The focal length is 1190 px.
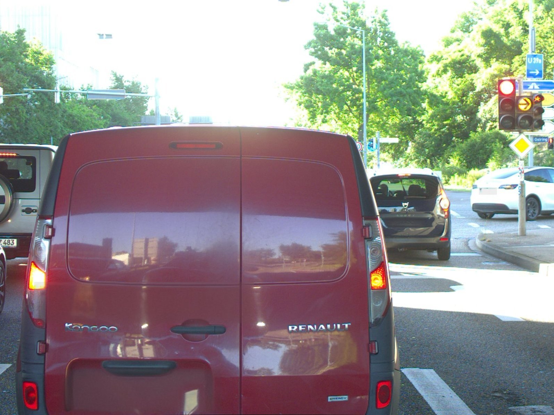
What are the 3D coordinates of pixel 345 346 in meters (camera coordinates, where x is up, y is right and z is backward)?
(-0.59, 0.30, -5.13)

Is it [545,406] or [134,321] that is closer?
[134,321]

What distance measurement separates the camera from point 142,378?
5065mm

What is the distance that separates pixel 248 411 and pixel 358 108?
70435 millimetres

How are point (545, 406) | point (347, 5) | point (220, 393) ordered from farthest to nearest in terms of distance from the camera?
point (347, 5) → point (545, 406) → point (220, 393)

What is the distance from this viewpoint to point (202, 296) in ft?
16.6

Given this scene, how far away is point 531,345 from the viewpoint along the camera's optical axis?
10999mm

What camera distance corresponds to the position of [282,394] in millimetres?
4999

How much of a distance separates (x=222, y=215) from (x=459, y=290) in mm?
11270

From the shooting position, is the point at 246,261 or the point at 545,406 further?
the point at 545,406

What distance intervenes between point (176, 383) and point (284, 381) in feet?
1.52

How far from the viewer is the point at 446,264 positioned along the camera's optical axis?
66.9 ft

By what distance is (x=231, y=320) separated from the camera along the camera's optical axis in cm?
508

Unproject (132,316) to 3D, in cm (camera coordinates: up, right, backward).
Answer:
(-47, -62, -506)

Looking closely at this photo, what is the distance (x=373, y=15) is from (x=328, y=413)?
7143 cm

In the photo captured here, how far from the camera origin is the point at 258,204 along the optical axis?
509 centimetres

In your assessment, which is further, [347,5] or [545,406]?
[347,5]

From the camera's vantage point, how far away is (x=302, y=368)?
508 centimetres

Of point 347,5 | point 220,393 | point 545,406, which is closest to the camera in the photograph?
point 220,393

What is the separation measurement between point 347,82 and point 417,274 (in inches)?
2170

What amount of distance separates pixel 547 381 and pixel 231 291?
4.80m

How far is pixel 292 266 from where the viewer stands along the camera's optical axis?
5078 mm

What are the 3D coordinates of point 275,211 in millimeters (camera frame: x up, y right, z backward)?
(-15, -9, -5109)
